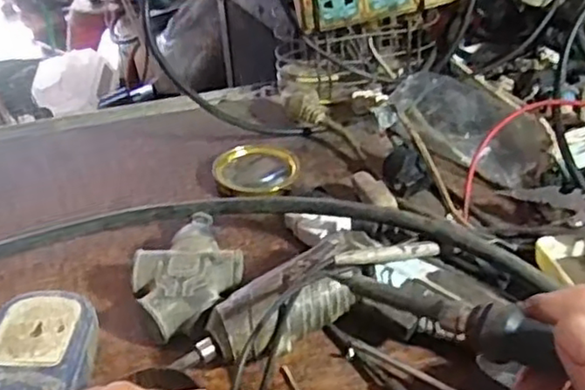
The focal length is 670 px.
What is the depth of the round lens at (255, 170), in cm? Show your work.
Edge pixels: (211, 171), (299, 171)
True span: about 7.0 cm
Span in pixels = 299 - 211 = 88 px
Distance = focal length * true span / span in pixels = 670 * 7.0 / 88 = 53.3 cm
